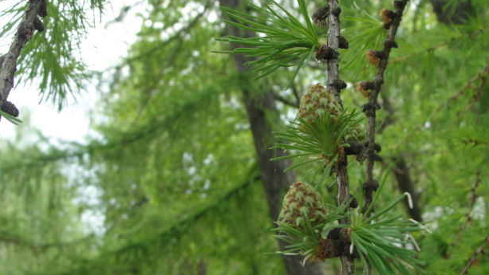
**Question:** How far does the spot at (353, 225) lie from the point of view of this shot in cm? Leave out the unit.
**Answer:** 23.0

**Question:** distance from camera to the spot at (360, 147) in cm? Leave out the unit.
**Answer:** 24.7

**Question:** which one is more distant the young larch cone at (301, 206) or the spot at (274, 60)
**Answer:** spot at (274, 60)

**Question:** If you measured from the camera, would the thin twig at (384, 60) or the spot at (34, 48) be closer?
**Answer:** thin twig at (384, 60)

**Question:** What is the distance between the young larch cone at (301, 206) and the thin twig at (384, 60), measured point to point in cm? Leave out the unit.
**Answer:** 10.5

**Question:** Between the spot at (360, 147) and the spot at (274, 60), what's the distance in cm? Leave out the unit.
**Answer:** 5.1

